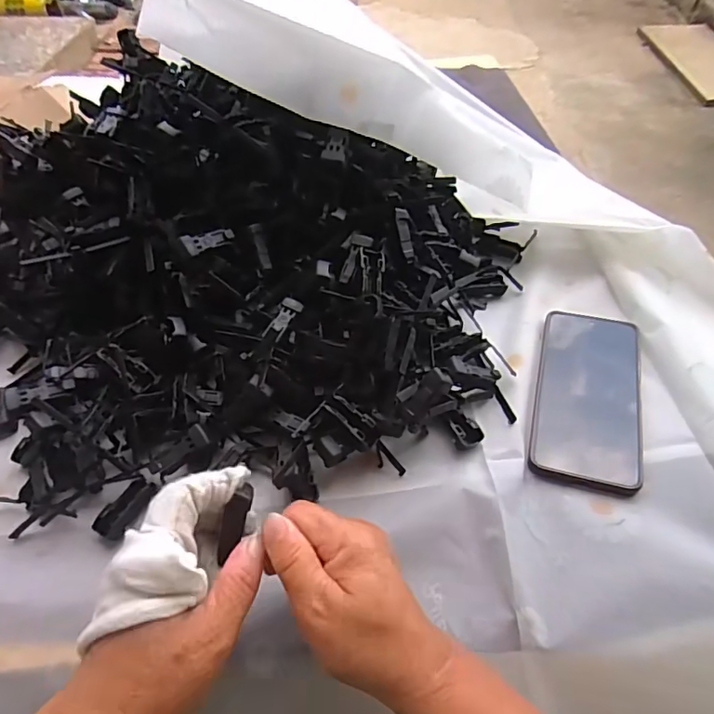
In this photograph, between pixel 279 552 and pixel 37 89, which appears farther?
pixel 37 89

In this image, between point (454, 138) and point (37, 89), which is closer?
point (454, 138)

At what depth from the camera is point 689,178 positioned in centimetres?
165.7

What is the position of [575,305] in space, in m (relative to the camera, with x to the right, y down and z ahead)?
(0.207, -0.049, 0.496)

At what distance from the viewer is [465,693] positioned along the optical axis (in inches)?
10.09

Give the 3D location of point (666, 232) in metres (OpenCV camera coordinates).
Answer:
(0.302, -0.121, 0.511)

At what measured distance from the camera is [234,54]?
0.399m

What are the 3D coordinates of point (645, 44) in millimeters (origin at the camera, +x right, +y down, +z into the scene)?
(1209, -1310, 2190)

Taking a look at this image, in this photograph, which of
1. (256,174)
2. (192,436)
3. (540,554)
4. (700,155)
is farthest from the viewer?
(700,155)

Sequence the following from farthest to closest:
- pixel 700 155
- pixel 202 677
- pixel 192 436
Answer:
1. pixel 700 155
2. pixel 192 436
3. pixel 202 677

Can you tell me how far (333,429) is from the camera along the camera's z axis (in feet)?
1.265

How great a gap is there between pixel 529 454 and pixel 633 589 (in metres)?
0.106

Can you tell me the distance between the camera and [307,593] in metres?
0.265

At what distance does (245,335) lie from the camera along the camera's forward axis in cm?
41.3

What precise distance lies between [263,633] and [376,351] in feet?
0.658

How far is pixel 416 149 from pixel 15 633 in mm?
454

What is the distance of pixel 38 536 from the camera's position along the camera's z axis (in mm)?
379

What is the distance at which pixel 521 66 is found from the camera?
1989mm

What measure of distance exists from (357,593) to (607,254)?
1.398 feet

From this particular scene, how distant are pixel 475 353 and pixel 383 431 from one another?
118 millimetres

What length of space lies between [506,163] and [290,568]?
387 millimetres

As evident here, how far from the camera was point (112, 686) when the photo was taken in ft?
0.763

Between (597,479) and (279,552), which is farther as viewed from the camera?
(597,479)
